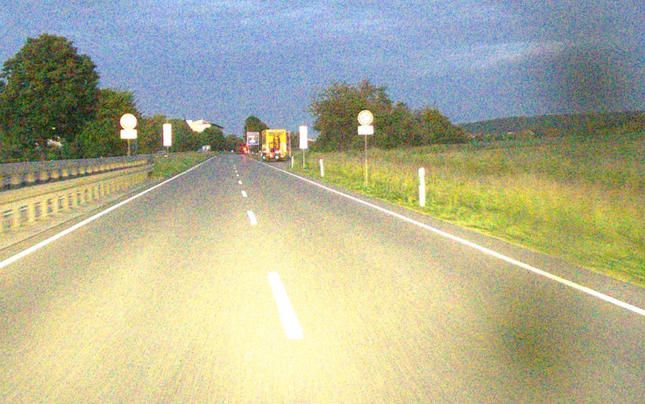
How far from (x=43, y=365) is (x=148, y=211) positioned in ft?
53.2

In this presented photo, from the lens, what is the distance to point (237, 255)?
13576 mm

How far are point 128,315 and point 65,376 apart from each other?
2302 millimetres

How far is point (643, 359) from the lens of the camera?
7.05 meters

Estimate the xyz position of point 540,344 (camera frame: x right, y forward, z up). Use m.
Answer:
(1.73, 7.53, -1.07)

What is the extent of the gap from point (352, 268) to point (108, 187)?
65.6 ft

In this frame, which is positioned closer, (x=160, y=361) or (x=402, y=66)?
(x=160, y=361)

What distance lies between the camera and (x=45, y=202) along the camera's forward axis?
2025 centimetres

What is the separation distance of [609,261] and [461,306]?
452cm

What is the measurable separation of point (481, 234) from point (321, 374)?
11.3 meters

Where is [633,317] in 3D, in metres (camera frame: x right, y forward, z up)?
(2.91, 8.88, -1.02)

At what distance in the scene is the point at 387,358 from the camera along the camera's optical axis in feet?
23.1

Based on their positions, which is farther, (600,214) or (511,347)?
(600,214)

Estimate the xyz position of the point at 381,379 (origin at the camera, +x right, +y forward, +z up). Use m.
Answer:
(0.39, 6.40, -1.14)

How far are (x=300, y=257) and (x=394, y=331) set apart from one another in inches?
220

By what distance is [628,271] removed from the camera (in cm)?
1241

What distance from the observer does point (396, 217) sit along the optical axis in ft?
70.7

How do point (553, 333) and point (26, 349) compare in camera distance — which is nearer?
point (26, 349)

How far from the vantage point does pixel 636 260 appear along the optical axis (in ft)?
43.8

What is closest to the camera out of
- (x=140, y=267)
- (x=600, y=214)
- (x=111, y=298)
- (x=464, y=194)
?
(x=111, y=298)

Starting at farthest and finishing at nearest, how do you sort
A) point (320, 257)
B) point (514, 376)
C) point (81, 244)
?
point (81, 244) → point (320, 257) → point (514, 376)

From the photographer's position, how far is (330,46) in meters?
38.0

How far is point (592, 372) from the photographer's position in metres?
6.63
